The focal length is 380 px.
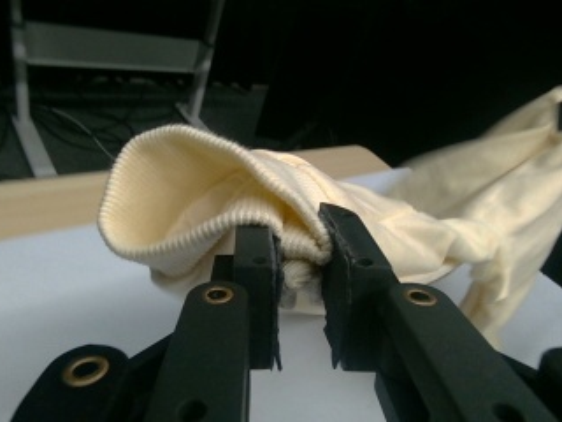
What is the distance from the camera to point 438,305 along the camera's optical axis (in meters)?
0.068

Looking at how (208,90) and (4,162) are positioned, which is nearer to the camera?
(4,162)

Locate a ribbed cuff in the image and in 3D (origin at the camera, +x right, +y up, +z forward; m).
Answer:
[180, 189], at (-0.031, 0.007, 0.115)

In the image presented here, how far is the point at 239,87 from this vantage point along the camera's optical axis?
7.760 feet

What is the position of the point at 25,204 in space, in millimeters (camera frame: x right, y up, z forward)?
(-243, 6, 349)

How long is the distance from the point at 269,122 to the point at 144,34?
614 millimetres

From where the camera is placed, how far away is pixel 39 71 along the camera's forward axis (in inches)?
62.46

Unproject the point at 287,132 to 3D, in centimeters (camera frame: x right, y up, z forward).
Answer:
(2.5, 34.5, 168.7)

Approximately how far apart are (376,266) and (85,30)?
1631 millimetres

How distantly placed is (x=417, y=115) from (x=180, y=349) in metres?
1.294

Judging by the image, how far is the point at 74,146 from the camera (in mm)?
1459

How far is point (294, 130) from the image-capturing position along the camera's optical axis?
167.3cm

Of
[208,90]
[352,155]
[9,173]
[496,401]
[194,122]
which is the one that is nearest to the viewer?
[496,401]

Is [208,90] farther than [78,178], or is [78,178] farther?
[208,90]

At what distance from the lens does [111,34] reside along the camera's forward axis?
1.421 meters

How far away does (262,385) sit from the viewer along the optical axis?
274 mm

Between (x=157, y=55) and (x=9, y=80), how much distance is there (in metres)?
0.623

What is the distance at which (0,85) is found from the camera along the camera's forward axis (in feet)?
5.003
